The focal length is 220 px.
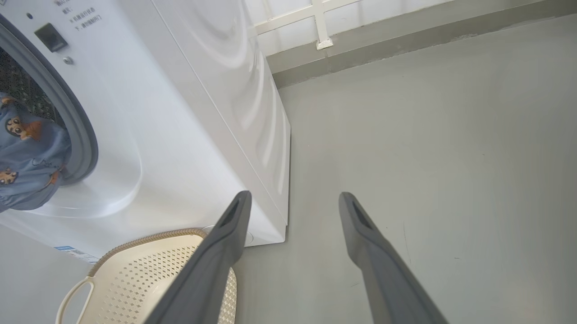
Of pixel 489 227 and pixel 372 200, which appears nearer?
pixel 489 227

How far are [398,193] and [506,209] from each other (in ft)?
0.540

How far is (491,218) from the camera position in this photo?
344 millimetres

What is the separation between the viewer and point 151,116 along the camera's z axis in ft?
0.746

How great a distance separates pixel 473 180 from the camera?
1.313ft

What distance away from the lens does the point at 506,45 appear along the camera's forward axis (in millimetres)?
685

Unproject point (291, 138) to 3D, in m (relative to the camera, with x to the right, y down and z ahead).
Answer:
(0.005, -0.071, 0.676)

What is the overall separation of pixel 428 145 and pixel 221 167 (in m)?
0.457

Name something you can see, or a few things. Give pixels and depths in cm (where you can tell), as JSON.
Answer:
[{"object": "clothes", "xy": [27, 158]}, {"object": "white railing post", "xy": [322, 27], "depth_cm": 83.4}]

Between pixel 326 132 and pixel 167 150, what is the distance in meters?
0.470

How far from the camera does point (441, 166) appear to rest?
0.443 metres

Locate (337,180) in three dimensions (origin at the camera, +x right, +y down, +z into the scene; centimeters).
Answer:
(11.1, 4.4, 50.6)

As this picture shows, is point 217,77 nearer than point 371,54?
Yes

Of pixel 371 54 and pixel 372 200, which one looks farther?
pixel 371 54

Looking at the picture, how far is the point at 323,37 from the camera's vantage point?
86.1cm

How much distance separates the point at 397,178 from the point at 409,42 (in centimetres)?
65.2

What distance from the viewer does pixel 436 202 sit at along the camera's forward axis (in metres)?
0.396

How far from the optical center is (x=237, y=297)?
393mm
